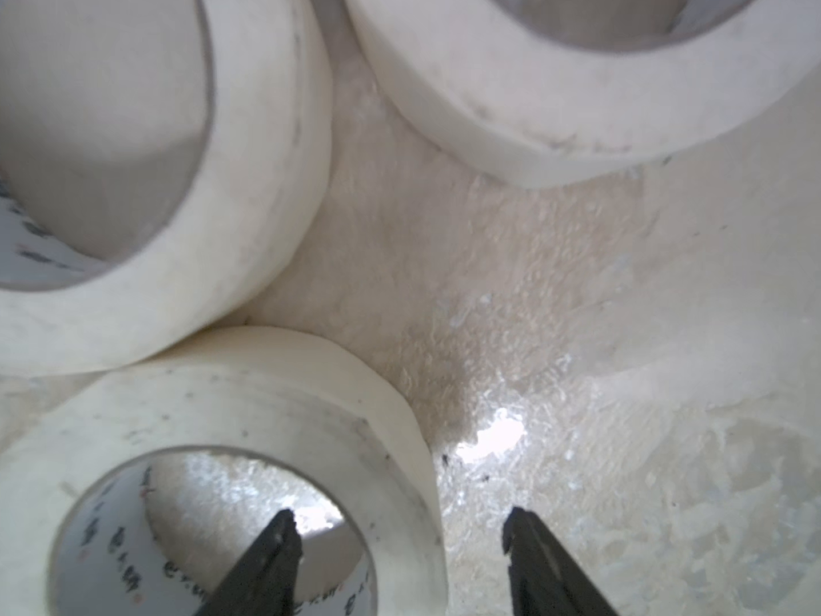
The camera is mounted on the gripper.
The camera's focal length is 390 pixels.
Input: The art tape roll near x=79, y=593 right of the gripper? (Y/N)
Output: N
